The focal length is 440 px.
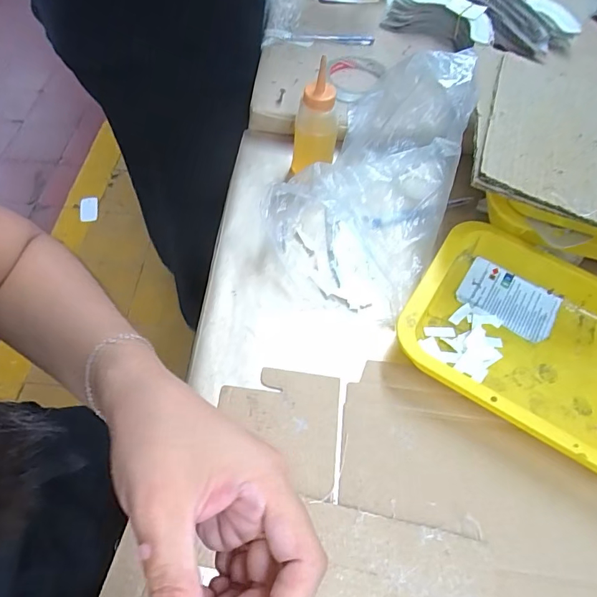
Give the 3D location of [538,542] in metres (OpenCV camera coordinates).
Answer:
(0.192, 0.195, 0.355)

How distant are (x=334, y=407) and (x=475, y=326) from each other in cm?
17.0

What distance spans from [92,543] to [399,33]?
0.78m

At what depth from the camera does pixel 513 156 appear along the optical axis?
41.7cm

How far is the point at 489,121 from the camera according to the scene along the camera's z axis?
1.477 feet

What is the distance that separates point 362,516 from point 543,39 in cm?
74.2

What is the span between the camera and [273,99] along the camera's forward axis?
22.57 inches

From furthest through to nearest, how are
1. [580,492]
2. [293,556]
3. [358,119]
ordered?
[358,119], [580,492], [293,556]

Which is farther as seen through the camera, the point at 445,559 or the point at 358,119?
the point at 358,119

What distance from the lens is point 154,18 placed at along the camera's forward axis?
642 mm

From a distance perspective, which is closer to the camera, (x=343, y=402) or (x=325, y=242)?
(x=343, y=402)

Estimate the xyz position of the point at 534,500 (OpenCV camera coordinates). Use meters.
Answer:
(0.197, 0.169, 0.372)

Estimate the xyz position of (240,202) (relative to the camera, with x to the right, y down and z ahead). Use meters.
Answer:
(-0.069, -0.114, 0.528)

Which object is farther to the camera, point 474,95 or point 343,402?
point 474,95

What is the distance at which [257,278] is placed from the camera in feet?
1.56

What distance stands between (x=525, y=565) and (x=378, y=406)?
0.16m

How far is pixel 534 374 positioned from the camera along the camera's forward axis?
1.423 ft

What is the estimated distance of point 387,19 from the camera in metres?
0.70

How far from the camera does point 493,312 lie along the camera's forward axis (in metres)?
0.47

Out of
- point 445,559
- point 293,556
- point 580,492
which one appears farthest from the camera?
point 580,492

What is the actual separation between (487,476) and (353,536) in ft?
0.42

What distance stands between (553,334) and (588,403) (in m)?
0.07

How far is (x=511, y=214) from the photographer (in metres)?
0.45
